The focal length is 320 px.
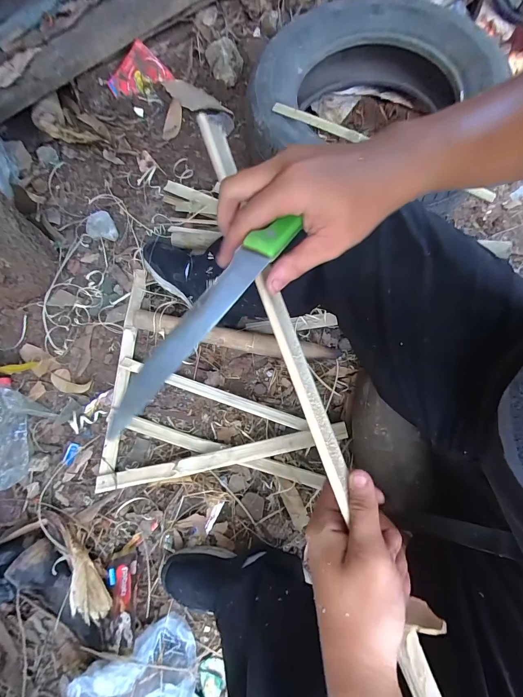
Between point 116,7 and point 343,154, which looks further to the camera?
point 116,7

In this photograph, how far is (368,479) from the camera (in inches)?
9.21

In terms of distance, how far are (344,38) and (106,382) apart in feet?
3.44

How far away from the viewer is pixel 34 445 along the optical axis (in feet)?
2.18

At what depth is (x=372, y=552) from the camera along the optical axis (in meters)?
0.21

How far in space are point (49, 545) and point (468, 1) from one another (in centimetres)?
190.0

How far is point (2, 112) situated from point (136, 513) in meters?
1.08

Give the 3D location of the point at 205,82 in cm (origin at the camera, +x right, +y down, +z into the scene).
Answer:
(-17.2, -81.4, 98.8)

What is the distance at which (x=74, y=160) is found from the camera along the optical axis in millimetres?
935

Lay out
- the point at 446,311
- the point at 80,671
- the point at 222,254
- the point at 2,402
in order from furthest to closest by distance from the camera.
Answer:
the point at 2,402 > the point at 80,671 > the point at 446,311 > the point at 222,254

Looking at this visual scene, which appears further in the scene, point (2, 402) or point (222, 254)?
point (2, 402)

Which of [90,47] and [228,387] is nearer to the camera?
[228,387]

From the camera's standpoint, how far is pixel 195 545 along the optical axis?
0.62 metres

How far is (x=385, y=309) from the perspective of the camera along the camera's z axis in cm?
42.5

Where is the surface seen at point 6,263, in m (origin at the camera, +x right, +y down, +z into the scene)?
(-0.508, -0.169, 0.643)

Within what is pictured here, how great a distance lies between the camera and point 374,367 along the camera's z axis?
48.7 centimetres

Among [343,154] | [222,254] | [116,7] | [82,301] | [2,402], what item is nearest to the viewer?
[343,154]

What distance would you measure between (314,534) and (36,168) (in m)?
1.15

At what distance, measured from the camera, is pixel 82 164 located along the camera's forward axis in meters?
0.93

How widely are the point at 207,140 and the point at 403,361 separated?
34.5cm

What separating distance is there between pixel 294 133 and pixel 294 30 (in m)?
0.30

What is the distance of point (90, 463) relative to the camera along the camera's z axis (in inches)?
26.25

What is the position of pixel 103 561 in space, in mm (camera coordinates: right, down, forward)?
(-300, 404, 613)
